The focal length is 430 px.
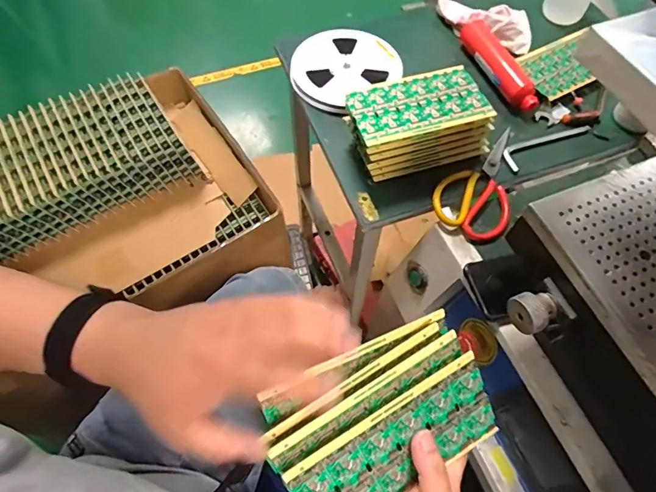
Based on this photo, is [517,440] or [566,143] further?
[566,143]

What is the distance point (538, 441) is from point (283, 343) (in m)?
0.43

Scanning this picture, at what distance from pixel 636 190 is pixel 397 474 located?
328 millimetres

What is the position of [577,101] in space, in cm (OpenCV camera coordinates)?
(39.2, -22.8, 68.4)

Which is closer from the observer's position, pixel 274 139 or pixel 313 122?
pixel 313 122

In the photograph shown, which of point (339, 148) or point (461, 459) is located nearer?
point (461, 459)

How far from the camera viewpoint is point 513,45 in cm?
74.3

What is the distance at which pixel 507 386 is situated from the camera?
0.58m

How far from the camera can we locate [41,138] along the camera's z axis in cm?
64.6

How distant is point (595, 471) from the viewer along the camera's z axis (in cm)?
45.4

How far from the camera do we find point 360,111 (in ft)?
1.80

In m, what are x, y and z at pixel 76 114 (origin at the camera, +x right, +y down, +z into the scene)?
(-0.390, -0.204, 0.673)

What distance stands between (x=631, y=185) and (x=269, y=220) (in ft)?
1.38

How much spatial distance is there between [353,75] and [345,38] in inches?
3.37

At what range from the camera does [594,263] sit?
35.7cm

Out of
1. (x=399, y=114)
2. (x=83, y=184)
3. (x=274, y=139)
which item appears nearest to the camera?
(x=399, y=114)

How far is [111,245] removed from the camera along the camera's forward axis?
664 millimetres

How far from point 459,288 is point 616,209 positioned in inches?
10.28

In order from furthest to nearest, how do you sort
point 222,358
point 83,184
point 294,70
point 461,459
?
point 294,70 → point 83,184 → point 461,459 → point 222,358

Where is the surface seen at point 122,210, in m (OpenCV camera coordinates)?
(-0.324, -0.055, 0.684)

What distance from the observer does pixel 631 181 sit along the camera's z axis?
39.6 centimetres

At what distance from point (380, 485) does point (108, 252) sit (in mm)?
518

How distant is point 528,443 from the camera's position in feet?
1.81
